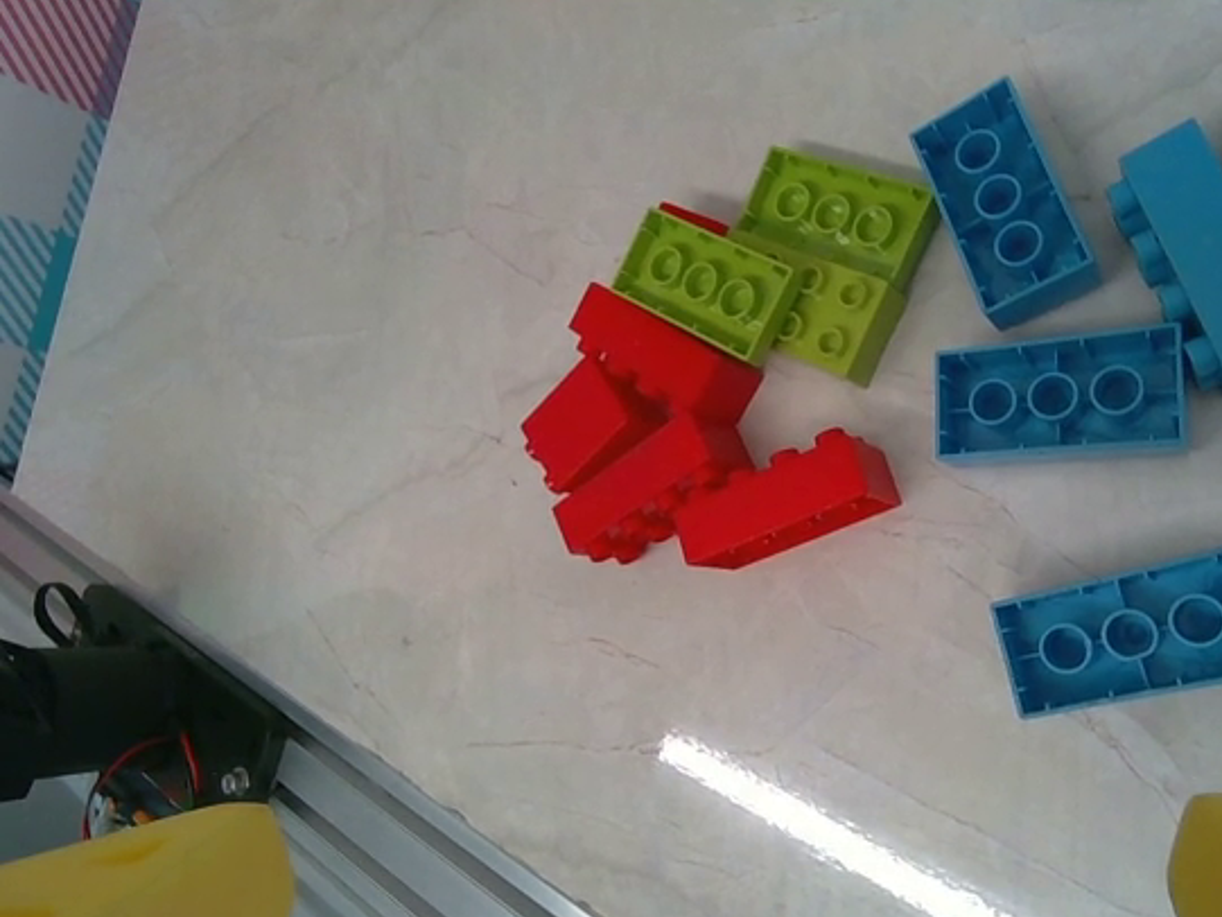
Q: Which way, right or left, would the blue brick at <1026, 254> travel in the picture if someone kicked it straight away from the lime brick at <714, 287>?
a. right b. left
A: a
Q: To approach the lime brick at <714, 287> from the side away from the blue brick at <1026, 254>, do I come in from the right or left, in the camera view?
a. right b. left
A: b
